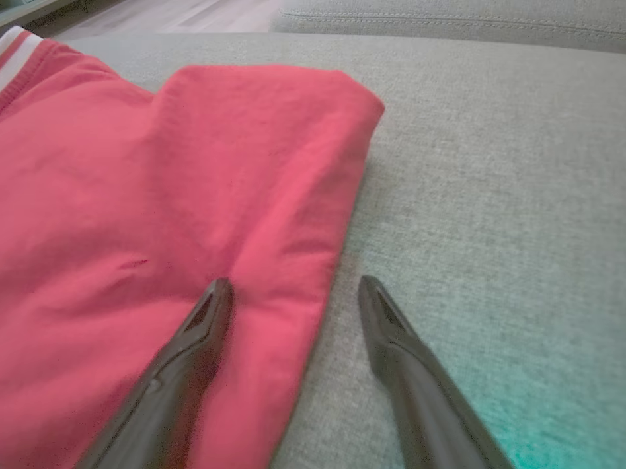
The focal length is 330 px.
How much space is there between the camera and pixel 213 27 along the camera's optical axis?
56.44 inches

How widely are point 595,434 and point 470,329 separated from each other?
0.033 m

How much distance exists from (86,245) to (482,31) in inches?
17.42

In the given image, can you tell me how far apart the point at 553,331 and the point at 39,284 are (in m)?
0.146

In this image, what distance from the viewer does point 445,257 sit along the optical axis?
0.345 feet

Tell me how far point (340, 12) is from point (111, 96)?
1.248 ft

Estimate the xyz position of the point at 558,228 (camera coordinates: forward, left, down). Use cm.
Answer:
(10.7, -7.8, -0.2)

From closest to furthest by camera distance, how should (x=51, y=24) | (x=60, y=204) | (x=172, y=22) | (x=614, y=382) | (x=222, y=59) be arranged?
(x=614, y=382) → (x=60, y=204) → (x=222, y=59) → (x=172, y=22) → (x=51, y=24)

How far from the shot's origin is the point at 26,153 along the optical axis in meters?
0.118

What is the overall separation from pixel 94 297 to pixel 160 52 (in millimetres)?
276

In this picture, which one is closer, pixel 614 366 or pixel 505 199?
pixel 614 366

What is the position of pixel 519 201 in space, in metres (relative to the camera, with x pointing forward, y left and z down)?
(0.118, -0.071, -0.011)

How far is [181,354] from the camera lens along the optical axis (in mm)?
73

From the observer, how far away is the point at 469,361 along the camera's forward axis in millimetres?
83

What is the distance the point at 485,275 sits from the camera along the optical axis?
0.326 feet

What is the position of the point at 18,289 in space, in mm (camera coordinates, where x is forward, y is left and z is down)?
(90, 90, 16)

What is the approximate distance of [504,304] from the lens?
0.305 feet

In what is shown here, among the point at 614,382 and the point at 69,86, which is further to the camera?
the point at 69,86

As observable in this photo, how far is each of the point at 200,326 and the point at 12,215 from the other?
8.1 centimetres

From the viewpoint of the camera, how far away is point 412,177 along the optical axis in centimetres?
13.1

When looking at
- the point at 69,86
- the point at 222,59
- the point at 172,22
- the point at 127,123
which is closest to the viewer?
the point at 127,123

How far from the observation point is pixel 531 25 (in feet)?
1.197

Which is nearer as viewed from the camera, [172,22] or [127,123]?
[127,123]
